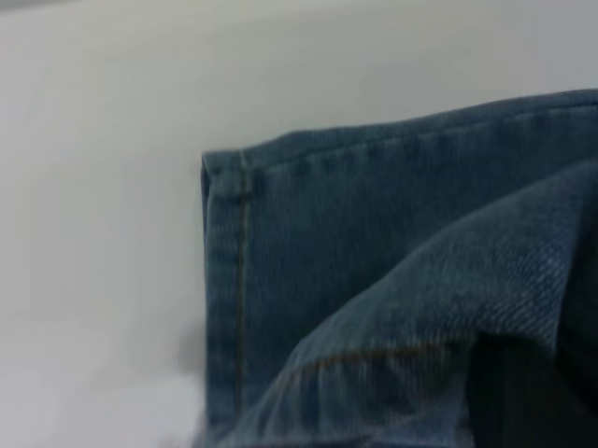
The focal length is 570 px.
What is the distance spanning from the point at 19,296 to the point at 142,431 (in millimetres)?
83

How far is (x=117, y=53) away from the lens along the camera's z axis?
0.988 ft

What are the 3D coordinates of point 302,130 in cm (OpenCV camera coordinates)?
(-0.1, -5.1, 28.7)

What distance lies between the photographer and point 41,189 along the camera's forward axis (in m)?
0.277

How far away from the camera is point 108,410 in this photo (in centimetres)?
24.9

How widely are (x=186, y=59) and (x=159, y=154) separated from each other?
5.6 centimetres

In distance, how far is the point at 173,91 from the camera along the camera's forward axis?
0.296 metres

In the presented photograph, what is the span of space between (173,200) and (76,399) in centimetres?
9.8

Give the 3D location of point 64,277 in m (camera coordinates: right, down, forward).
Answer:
(-0.110, 0.022, 0.264)

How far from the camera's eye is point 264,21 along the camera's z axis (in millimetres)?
312

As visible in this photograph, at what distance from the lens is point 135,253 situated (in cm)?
26.9

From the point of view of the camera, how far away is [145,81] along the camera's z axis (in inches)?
11.68

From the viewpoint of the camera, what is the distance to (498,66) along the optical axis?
0.309m
